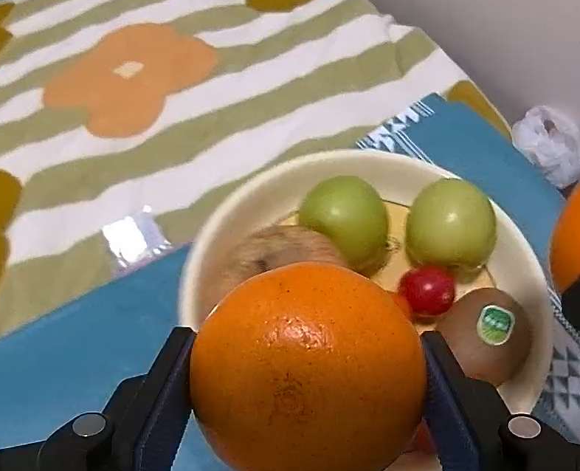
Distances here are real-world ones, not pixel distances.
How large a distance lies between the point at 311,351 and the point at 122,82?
682 millimetres

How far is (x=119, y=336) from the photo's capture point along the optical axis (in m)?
0.248

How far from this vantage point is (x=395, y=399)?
0.092 meters

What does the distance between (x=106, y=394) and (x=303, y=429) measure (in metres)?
0.182

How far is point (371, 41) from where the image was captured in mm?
687

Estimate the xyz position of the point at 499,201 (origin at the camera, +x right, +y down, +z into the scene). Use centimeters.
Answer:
(14.8, -2.4, 29.8)

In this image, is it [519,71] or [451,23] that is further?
[451,23]

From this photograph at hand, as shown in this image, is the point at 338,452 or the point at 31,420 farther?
the point at 31,420

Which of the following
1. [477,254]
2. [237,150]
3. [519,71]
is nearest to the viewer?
[477,254]

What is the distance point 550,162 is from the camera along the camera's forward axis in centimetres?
72.2

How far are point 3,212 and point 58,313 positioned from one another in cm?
35.3

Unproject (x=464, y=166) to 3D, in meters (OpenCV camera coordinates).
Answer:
(0.129, -0.051, 0.316)

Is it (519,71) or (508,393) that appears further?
(519,71)

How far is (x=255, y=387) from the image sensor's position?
0.294 ft

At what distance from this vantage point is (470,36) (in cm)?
83.4

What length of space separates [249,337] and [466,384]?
48 mm

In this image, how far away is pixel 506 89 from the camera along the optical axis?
82.6 cm

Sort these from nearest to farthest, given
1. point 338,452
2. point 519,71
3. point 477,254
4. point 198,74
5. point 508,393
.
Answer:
point 338,452 < point 508,393 < point 477,254 < point 198,74 < point 519,71

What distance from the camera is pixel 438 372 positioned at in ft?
0.317

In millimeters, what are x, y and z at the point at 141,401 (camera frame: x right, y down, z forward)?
(-30, 33, 84)

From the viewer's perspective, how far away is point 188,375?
101 mm

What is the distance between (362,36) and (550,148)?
39.7cm

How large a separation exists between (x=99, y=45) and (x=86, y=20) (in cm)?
11.1
